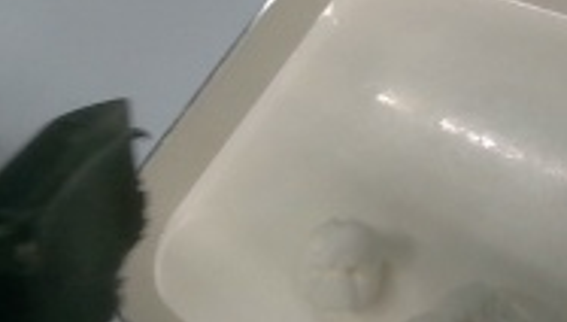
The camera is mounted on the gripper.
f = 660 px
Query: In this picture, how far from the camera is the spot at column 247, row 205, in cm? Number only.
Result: 20.7
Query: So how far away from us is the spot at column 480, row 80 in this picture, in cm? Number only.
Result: 19.0
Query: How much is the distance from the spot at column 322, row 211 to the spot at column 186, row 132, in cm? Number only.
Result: 5.2
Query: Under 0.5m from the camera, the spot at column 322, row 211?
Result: Yes
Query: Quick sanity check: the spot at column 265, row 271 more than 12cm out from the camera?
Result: Yes
